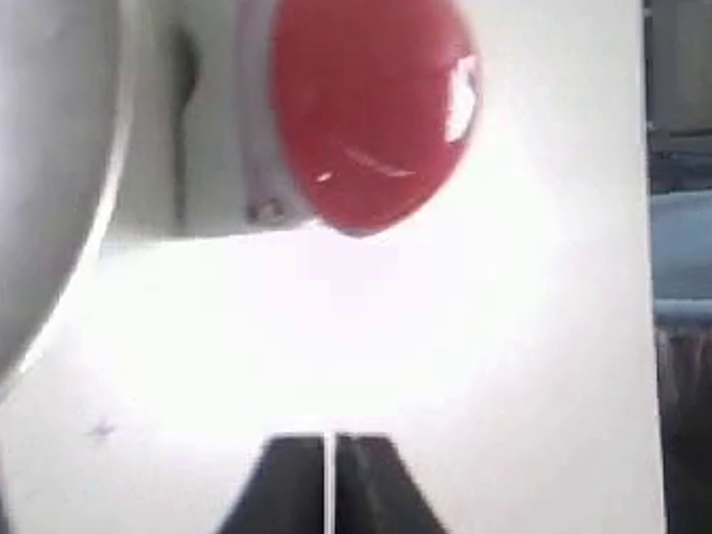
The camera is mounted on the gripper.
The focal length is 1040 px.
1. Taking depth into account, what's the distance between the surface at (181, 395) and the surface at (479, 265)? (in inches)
10.2 in.
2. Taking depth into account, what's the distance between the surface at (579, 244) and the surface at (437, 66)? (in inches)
17.3 in.
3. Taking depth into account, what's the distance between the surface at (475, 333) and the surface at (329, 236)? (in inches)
6.5 in.
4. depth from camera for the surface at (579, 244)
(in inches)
28.1 in.
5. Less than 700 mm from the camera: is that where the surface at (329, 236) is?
Yep.
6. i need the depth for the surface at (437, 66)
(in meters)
0.297 m.
